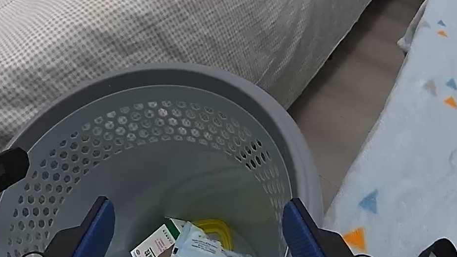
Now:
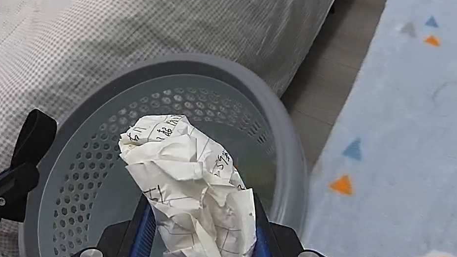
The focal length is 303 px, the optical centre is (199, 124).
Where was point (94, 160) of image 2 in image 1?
[68, 162]
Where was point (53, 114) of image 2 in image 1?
[33, 101]
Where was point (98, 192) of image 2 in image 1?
[65, 198]
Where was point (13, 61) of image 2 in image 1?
[3, 33]
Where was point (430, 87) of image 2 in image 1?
[447, 149]
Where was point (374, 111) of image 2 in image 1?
[392, 164]
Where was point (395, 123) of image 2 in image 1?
[413, 180]
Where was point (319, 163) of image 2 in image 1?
[333, 211]
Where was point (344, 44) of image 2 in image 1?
[337, 92]
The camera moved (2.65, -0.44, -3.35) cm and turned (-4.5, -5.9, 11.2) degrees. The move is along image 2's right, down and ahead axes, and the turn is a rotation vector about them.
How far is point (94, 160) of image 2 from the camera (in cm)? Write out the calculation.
Match in image 1: (68, 162)
Lens distortion: too large to triangulate
Depth by eye ≈ 34.1 cm
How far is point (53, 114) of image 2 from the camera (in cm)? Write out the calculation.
Match in image 1: (33, 101)
Lens distortion: too large to triangulate
Depth by eye ≈ 32.7 cm
